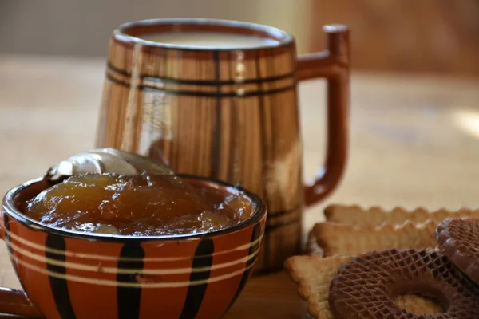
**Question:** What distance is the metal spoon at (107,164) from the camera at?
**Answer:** About 46.5 cm

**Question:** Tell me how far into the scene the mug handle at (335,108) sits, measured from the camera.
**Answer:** About 58.7 cm

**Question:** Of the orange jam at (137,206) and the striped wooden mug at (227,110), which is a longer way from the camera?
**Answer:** The striped wooden mug

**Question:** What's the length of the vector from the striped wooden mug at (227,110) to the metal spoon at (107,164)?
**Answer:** About 6.9 cm

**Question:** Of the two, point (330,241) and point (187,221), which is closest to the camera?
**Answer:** Point (187,221)

